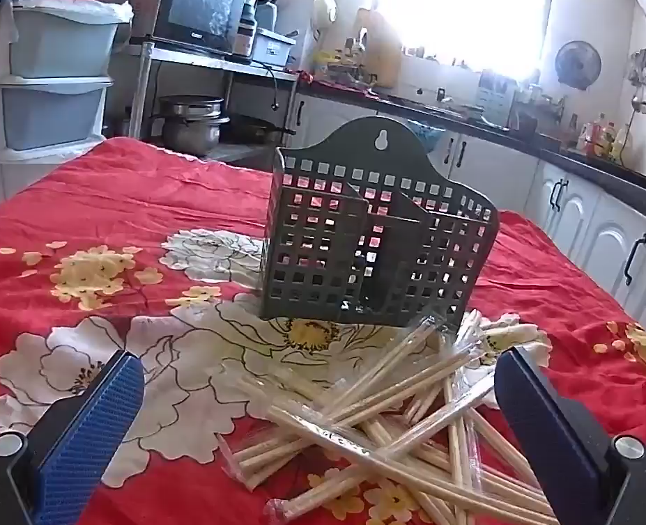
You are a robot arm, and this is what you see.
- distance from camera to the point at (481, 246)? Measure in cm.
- 32.4cm.
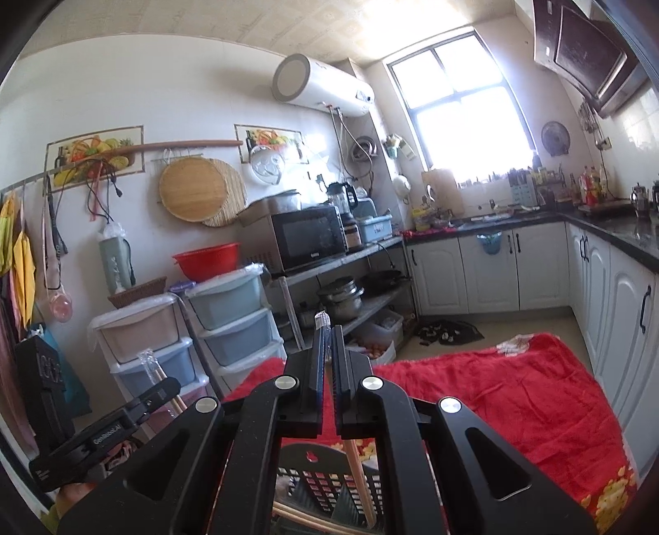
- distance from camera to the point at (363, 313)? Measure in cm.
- 144.0cm.
